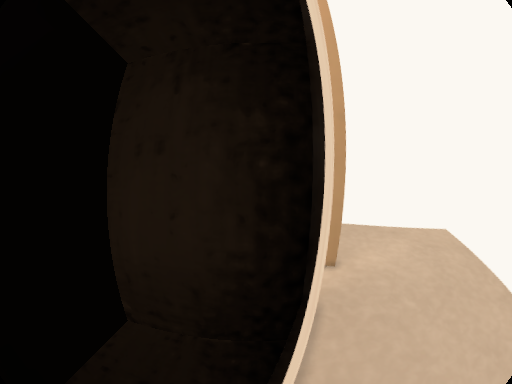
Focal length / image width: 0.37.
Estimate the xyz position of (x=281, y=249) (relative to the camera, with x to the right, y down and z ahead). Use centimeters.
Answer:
(3.4, 7.7, 24.6)

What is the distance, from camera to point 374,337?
374mm

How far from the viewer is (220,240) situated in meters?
0.110

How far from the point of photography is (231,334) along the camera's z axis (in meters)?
0.126

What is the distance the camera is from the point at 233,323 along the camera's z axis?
129mm

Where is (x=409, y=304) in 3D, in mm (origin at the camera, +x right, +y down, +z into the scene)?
(572, 419, 454)

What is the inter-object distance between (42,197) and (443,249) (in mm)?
1444

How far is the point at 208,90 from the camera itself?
0.088 metres

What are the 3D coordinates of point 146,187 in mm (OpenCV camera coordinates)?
(-40, -2, 61)

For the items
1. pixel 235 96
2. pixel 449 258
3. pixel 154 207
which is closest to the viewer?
pixel 154 207

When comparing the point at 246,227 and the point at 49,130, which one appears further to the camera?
the point at 246,227

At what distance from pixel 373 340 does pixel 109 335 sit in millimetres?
647

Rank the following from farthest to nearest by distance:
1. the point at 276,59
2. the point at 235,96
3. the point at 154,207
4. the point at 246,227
the point at 276,59 > the point at 246,227 > the point at 235,96 > the point at 154,207

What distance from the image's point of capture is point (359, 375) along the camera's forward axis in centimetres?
26.4

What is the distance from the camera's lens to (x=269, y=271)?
8.05 inches

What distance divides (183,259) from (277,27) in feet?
0.925

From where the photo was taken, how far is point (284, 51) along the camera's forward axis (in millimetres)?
218

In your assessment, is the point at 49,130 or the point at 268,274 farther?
the point at 268,274

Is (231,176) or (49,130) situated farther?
(231,176)

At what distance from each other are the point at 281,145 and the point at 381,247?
3.490 ft

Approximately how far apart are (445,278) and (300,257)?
823 mm

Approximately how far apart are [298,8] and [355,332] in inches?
38.77

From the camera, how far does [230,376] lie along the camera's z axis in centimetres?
12.4
